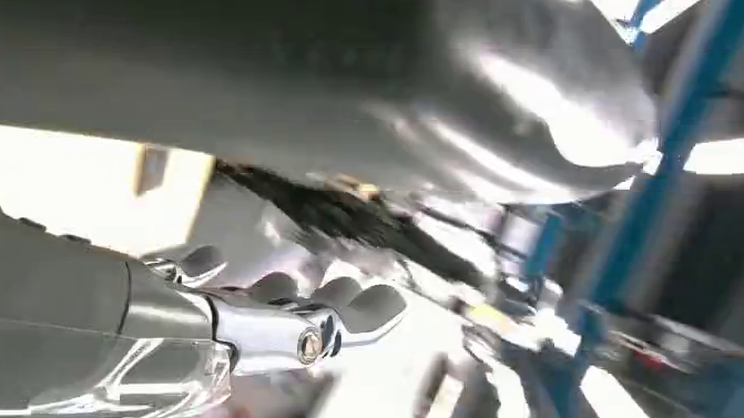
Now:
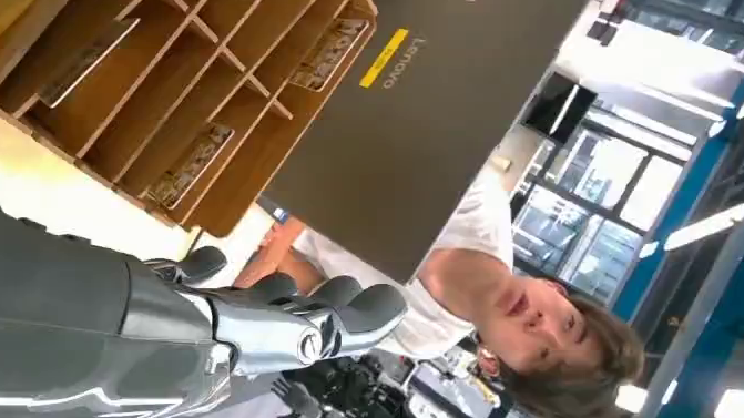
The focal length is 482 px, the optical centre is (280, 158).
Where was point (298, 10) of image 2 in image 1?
out of view
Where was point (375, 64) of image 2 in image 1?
out of view
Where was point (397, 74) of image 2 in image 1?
out of view
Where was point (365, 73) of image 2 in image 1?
out of view
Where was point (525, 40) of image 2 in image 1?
out of view
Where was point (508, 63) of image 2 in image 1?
out of view
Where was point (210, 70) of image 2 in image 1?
out of view
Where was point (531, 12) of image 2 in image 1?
out of view
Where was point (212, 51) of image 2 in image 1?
out of view
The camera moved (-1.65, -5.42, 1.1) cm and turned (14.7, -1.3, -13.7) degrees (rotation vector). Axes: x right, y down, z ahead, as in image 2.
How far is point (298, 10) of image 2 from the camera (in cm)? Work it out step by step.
Same point in image 1: out of view, so can't triangulate
Depth ≈ 29.9 cm
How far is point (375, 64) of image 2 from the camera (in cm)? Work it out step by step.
Same point in image 1: out of view, so can't triangulate
Depth ≈ 47.1 cm
